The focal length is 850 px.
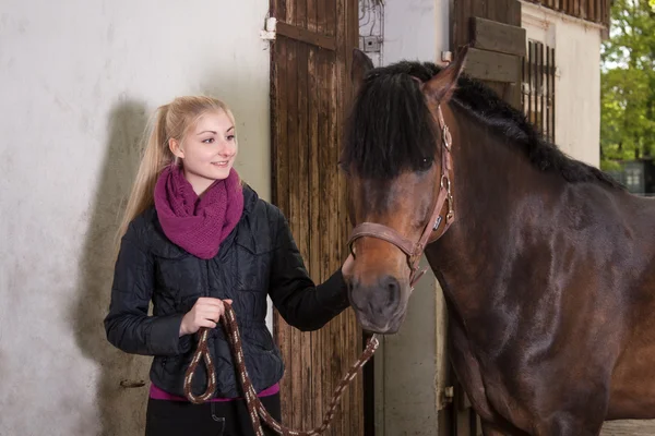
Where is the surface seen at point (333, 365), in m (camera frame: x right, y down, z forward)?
(0.03, 0.80, 4.61)

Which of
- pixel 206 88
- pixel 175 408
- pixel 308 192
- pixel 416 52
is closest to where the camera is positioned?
pixel 175 408

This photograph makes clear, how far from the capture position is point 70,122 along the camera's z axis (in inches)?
112

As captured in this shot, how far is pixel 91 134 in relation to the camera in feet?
9.61

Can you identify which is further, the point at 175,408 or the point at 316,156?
the point at 316,156

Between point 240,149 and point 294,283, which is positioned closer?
point 294,283

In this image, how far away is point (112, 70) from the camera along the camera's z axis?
3025mm

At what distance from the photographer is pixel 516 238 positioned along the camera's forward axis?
2754mm

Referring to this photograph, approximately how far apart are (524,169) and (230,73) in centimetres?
149

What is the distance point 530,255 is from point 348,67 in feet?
7.17

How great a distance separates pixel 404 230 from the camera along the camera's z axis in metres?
2.29

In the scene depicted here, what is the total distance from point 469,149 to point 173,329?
3.49 ft

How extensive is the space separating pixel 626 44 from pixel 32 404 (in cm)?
1695

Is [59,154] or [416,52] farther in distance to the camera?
[416,52]

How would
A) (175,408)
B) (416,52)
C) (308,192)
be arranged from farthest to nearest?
(416,52), (308,192), (175,408)

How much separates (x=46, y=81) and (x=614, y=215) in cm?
194

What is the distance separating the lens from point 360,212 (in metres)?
2.33

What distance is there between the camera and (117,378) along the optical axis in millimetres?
3074

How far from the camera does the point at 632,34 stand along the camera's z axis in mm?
17812

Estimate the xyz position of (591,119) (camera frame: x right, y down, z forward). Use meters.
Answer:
(2.52, -0.95, 8.17)

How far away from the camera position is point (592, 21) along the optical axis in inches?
319

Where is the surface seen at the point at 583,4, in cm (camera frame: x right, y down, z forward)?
(239, -199, 796)

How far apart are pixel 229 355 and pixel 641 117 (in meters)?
16.8
